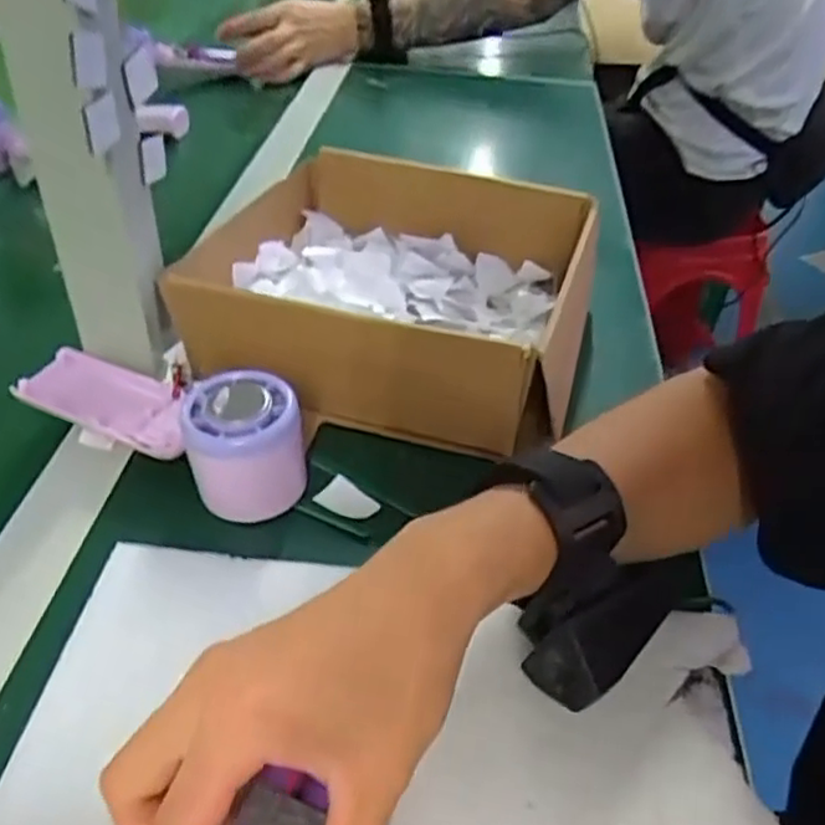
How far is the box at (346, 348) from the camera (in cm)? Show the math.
Edge pixels: (166, 269), (583, 346)
Actual size ≈ 26.8 cm
Apparent size = sqrt((583 - 166)^2 + (346 - 269)^2) = 424 px
Focal length ≈ 790 px
Distance = focal length * actual size / apparent size = 790 * 26.8 / 424 = 49.9 cm
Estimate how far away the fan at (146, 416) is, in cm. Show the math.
Edge pixels: (61, 348), (303, 494)
Actual size ≈ 14.4 cm
Apparent size = sqrt((303 - 61)^2 + (494 - 348)^2) = 283 px
Distance = focal length * actual size / apparent size = 790 * 14.4 / 283 = 40.2 cm
